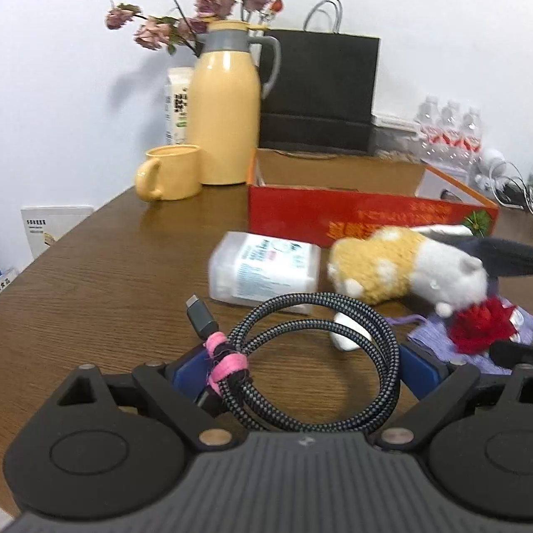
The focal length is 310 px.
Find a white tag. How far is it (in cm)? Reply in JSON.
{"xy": [271, 267], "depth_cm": 22.8}
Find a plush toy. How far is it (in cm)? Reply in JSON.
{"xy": [398, 261], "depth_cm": 24.1}
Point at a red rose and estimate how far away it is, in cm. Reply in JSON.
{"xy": [479, 325], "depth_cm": 20.1}
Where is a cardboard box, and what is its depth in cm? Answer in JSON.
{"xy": [320, 199], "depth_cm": 31.5}
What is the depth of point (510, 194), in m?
0.697
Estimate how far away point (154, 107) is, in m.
0.672
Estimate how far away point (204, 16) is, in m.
0.402
